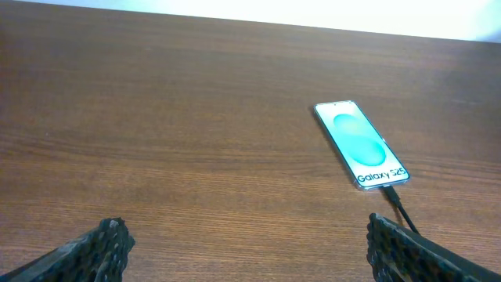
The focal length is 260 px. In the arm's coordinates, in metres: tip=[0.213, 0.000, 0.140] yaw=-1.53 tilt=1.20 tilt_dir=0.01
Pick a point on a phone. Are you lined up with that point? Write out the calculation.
Phone: pixel (378, 171)
Going straight down, the gripper lands: below the image
Gap right in the image ~ 0.168 m
Gap up in the image ~ 0.142 m
Image right, in the arm's axes = (cos(yaw), sin(yaw)) = (cos(-1.53), sin(-1.53)) = (0.041, -0.999)
Image up, in the arm's axes = (-sin(yaw), cos(yaw)) = (0.999, 0.041)
Move = gap right * image right + gap up * image up = 0.168 * (0.041, -0.999) + 0.142 * (0.999, 0.041) = (0.149, -0.162) m
New position = tip + move = (0.213, 0.000) + (0.149, -0.162) = (0.362, -0.162) m
Distance to move = sqrt(0.149**2 + (-0.162)**2) = 0.220 m
Lined up (within 0.02 m)? 0.220 >= 0.02, so no
